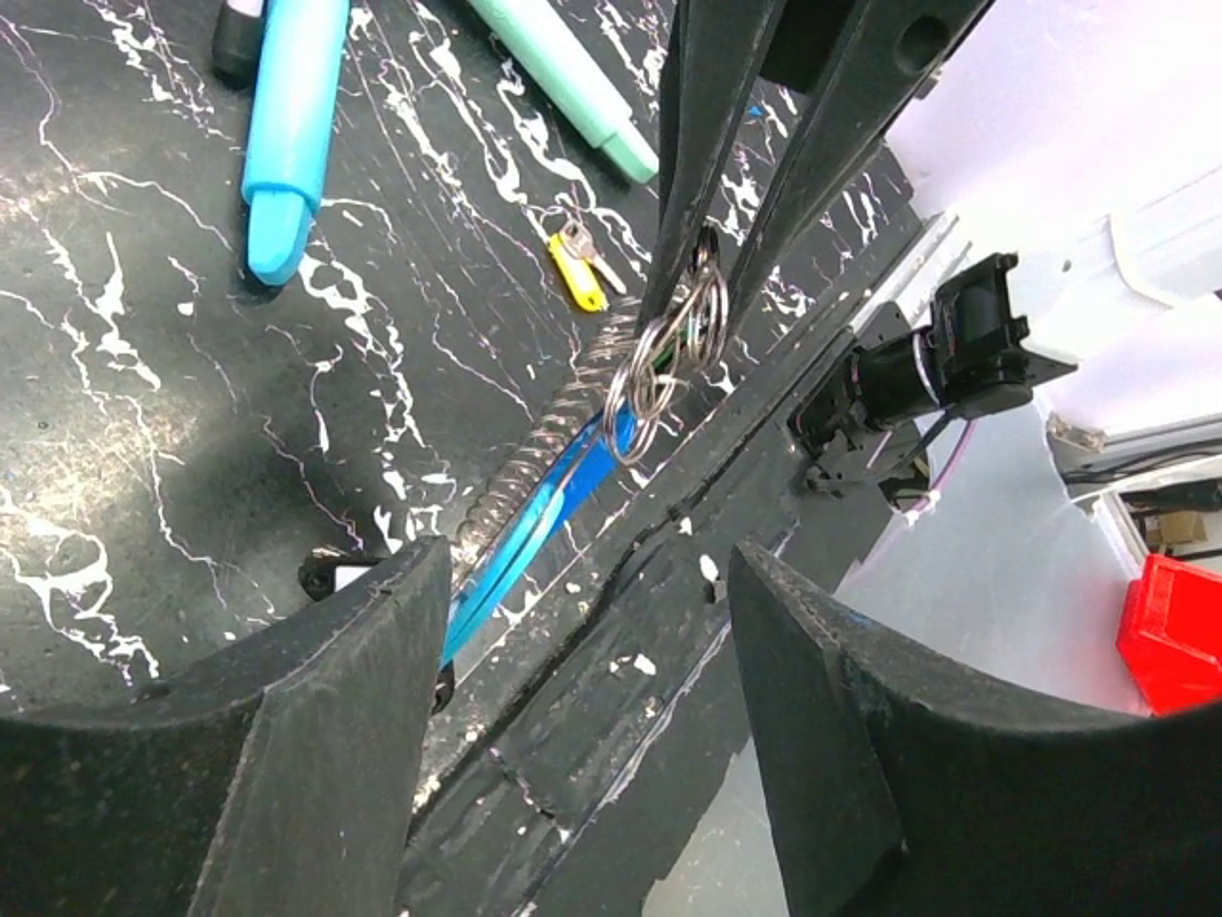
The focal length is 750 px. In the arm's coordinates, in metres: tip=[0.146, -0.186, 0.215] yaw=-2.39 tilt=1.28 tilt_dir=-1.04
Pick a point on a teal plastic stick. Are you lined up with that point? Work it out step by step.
Teal plastic stick: pixel (527, 27)
Where the gripper would land if lowered vertically: (298, 638)
Gap right in the picture ≈ 0.068 m
Gap up in the picture ≈ 0.336 m
Picture right, in the arm's axes = (cos(yaw), sin(yaw)) = (cos(-2.39), sin(-2.39)) = (-0.731, -0.683)
Picture up, in the arm's axes = (-sin(yaw), cos(yaw)) = (0.683, -0.731)
Move = gap right × picture right + gap up × picture up = 0.068 × (-0.731, -0.683) + 0.336 × (0.683, -0.731) = (0.180, -0.292) m
Target = tip + move = (0.146, -0.186) + (0.180, -0.292) = (0.326, -0.478) m
Length of the move = √(0.180² + (-0.292)²) = 0.343 m
Lined up (within 0.02 m)? 0.343 ≥ 0.02, so no
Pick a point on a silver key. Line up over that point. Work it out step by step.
Silver key: pixel (579, 243)
Where the gripper would land if lowered vertically: (298, 638)
Gap right in the picture ≈ 0.124 m
Gap up in the picture ≈ 0.231 m
Picture right, in the arm's axes = (cos(yaw), sin(yaw)) = (cos(-2.39), sin(-2.39)) = (-0.731, -0.683)
Picture up, in the arm's axes = (-sin(yaw), cos(yaw)) = (0.683, -0.731)
Move = gap right × picture right + gap up × picture up = 0.124 × (-0.731, -0.683) + 0.231 × (0.683, -0.731) = (0.067, -0.254) m
Target = tip + move = (0.146, -0.186) + (0.067, -0.254) = (0.213, -0.440) m
Length of the move = √(0.067² + (-0.254)²) = 0.263 m
Already lined up (within 0.02 m)? 0.263 ≥ 0.02, so no
